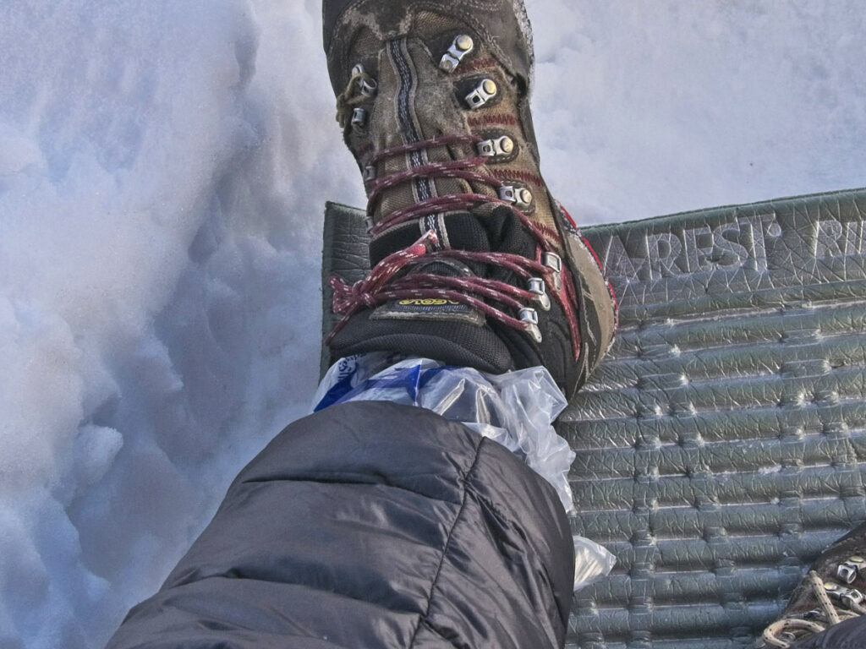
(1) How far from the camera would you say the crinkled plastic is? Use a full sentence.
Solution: The distance from the camera to the crinkled plastic is 0.705 m.
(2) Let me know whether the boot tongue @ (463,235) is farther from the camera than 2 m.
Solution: No
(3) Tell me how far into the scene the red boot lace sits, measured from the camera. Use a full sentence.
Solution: The red boot lace sits 0.781 m from the camera.
